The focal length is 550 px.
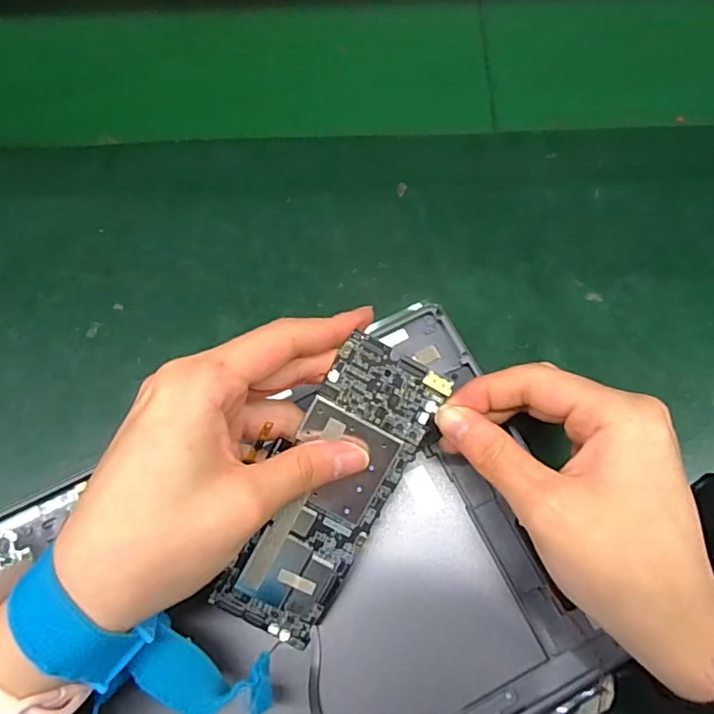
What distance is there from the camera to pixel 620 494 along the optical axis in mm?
177

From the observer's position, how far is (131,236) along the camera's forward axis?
31.9cm

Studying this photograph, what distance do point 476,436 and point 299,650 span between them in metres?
0.11

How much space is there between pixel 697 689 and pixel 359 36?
40.8 centimetres

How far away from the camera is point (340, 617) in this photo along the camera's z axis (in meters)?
0.23

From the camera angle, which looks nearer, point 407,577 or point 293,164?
point 407,577

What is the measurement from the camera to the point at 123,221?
12.74 inches

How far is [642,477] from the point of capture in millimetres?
176

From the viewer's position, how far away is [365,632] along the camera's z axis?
22.8 cm

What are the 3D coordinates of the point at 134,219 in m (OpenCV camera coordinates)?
(-0.131, -0.081, 0.323)

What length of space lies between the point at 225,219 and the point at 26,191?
4.79 inches

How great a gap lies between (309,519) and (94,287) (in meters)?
0.19

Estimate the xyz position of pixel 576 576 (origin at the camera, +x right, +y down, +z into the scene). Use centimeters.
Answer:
(7.1, 7.1, 17.8)

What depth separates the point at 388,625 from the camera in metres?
0.23

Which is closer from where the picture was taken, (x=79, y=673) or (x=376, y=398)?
(x=79, y=673)

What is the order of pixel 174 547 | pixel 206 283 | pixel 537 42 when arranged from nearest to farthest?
pixel 174 547
pixel 206 283
pixel 537 42

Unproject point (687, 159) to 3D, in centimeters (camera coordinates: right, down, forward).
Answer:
(19.7, -11.7, 32.6)

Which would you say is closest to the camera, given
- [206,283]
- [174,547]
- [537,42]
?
[174,547]

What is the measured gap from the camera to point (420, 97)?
15.15 inches

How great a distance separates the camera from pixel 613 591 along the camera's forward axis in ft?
0.57

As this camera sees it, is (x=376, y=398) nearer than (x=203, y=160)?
Yes

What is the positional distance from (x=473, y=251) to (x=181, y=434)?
204 mm

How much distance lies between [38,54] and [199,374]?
1.074ft
